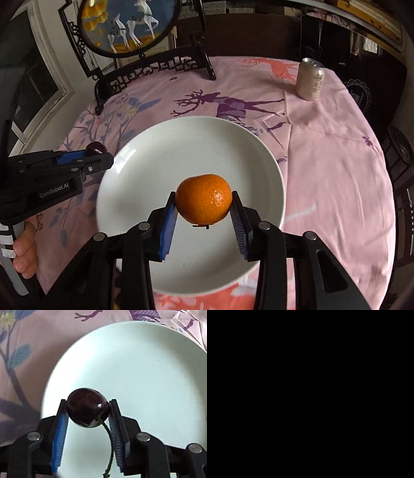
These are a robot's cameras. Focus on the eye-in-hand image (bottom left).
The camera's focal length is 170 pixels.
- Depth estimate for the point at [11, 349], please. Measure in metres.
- 0.226 metres
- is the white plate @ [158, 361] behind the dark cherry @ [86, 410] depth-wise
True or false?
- true
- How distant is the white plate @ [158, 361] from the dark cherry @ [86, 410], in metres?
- 0.172 metres
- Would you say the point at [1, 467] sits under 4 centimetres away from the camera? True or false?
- false
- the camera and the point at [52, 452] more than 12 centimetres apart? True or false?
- false
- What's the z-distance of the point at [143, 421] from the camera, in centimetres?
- 21.2 centimetres
